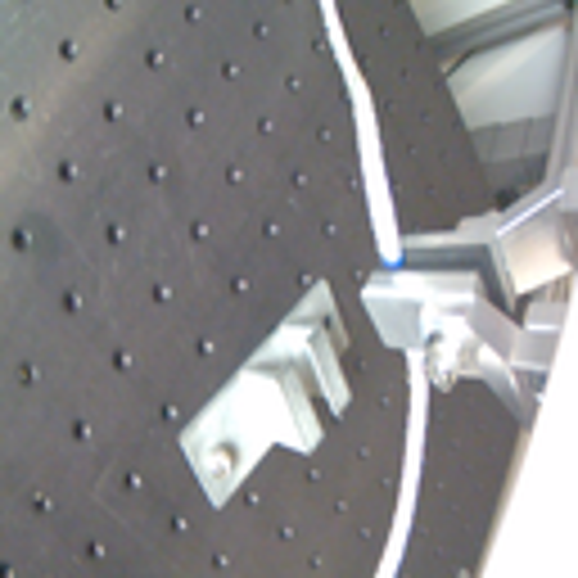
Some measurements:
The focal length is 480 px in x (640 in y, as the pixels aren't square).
**Question:** Which one's nearer, point [228, 209] or point [115, 404]?
**Answer:** point [115, 404]

**Question:** Find the distance between point [377, 498] and the camera. (Unit: mm)
**Answer:** 250 mm

**Question:** Say which is nearer to the lens: point [200, 137] or point [426, 489].
**Answer:** point [200, 137]

**Question:** Does the camera see point [20, 399] at a greater distance than point [200, 476]?
**Answer:** no

**Question:** If I drew a straight line from point [115, 404] to point [20, 399], how long would it be? (Unit: mm)
**Answer:** 35 mm

